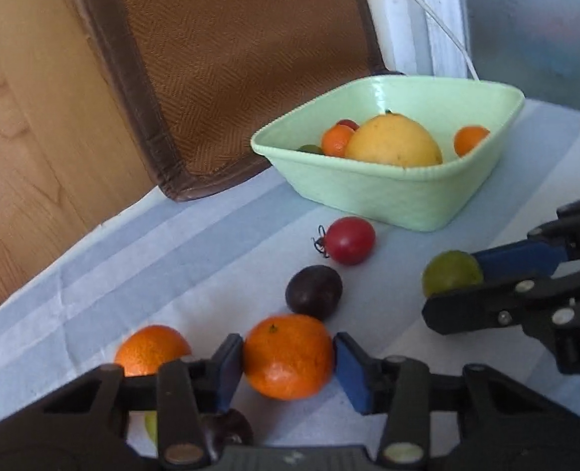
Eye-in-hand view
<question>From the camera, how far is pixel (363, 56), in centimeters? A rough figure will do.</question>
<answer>I'd estimate 50 centimeters.</answer>
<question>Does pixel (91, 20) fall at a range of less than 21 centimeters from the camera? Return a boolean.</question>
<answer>false</answer>
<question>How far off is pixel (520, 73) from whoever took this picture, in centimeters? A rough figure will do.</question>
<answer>It's roughly 42 centimeters from the lens.</answer>
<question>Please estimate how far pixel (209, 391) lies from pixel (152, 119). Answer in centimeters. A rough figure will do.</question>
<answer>I get 33 centimeters.</answer>
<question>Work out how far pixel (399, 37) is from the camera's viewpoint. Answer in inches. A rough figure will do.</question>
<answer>Looks like 21 inches.</answer>
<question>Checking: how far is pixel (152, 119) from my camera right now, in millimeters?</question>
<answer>Roughly 353 millimeters from the viewpoint.</answer>
